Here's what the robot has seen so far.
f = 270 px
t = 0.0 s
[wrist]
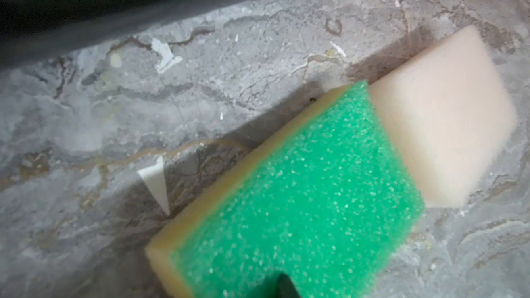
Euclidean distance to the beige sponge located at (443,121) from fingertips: 5.2 in
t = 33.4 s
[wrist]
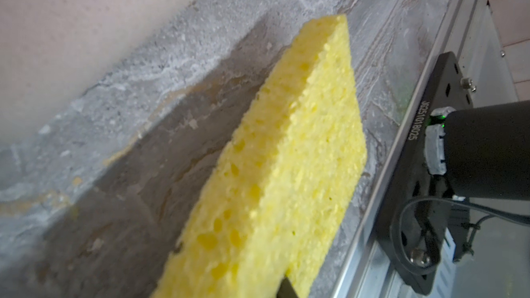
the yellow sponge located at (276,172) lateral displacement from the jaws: right: 0.4 in
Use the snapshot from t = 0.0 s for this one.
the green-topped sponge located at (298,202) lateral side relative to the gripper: right
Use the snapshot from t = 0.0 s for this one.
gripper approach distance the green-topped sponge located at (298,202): 0.6 in
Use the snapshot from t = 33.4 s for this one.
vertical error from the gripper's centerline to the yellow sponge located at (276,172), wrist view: up: 1.9 in
